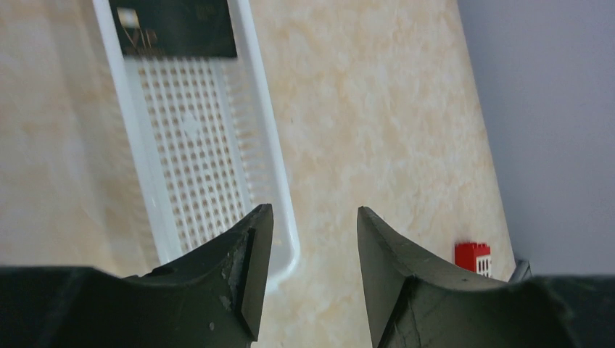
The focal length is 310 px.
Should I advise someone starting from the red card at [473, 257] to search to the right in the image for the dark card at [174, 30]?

no

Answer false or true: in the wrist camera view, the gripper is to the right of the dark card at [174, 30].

true

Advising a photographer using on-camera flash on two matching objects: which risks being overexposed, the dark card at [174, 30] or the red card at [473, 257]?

the dark card

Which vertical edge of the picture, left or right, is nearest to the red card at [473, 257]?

right

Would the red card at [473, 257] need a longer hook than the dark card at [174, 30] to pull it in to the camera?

yes

